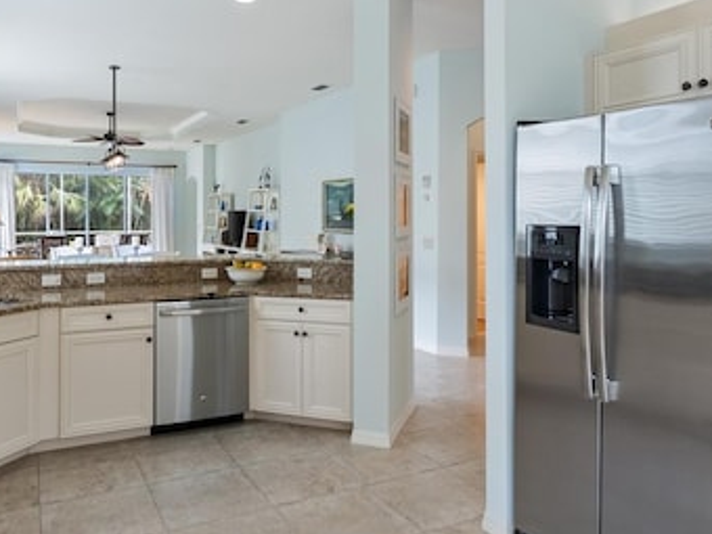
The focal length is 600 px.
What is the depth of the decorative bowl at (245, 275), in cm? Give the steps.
Edge pixels: (225, 271), (266, 273)
Actual span ≈ 29.4 cm
Span in pixels = √((266 - 225)² + (273 - 271)²) = 41 px
Distance from the camera = focal length · actual span / span in pixels = 600 · 29.4 / 41 = 430.2 cm
